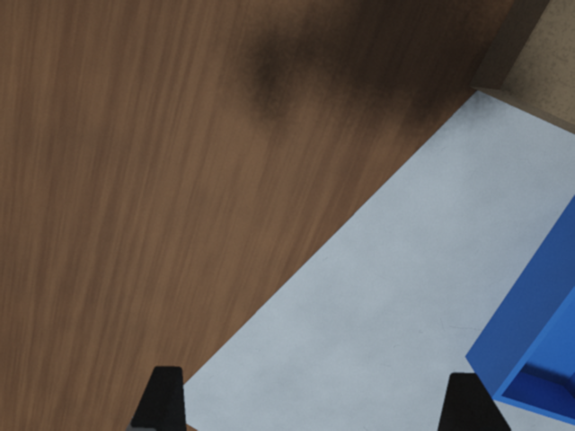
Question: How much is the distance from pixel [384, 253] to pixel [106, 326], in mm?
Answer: 194 mm

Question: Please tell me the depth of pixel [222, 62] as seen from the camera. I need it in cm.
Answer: 21.5 cm

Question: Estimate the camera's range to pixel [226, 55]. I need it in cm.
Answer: 21.3 cm

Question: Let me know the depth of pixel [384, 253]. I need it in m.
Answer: 0.256 m

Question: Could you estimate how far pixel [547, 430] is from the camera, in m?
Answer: 0.312 m

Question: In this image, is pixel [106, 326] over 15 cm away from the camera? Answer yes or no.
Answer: yes

